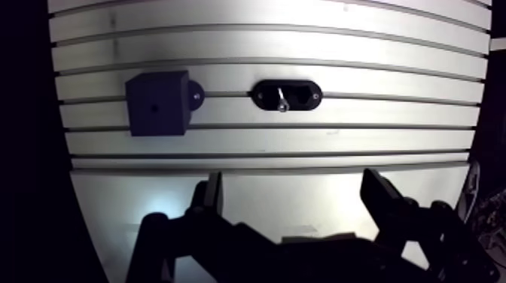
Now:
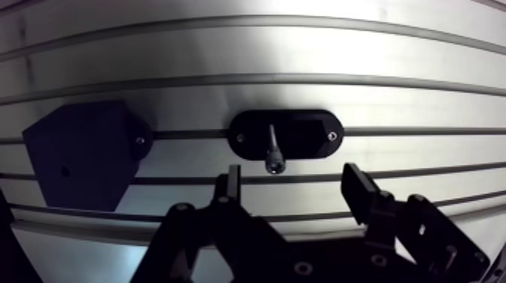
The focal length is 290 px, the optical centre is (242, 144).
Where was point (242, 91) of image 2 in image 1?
[261, 68]
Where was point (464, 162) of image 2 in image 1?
[411, 122]
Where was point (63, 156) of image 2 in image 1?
[155, 98]
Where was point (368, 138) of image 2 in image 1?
[339, 99]
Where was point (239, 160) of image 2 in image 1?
[258, 111]
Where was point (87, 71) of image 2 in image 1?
[162, 52]
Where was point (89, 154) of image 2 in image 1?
[175, 96]
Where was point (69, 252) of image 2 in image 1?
[122, 190]
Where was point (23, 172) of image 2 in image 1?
[93, 125]
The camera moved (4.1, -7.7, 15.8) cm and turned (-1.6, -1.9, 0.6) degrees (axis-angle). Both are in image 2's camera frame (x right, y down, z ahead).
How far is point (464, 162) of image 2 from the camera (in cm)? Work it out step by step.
Match in image 1: (411, 122)
Lens distortion: too large to triangulate
Depth by eye ≈ 27.5 cm
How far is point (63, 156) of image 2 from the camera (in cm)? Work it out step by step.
Match in image 1: (155, 98)
Lens distortion: too large to triangulate
Depth by eye ≈ 19.6 cm
